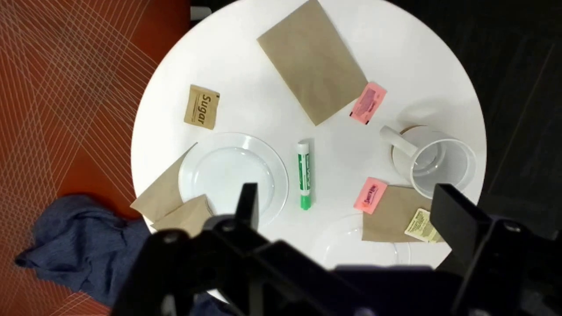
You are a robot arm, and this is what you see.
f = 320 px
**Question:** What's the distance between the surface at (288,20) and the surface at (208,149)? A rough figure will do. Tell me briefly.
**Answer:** Roughly 239 millimeters.

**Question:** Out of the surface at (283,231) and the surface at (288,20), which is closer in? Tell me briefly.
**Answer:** Looks like the surface at (288,20).

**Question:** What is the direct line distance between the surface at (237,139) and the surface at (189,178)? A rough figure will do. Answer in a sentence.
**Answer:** It comes to 110 millimeters.

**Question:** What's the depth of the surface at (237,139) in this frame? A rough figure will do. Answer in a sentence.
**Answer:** I'd say 532 millimeters.

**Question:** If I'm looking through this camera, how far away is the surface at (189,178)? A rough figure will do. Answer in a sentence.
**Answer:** That's 550 millimeters.

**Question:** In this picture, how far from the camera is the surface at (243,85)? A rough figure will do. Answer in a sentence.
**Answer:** It's roughly 509 millimeters from the lens.

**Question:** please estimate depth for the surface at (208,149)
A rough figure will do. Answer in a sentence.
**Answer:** It's about 537 millimeters away.

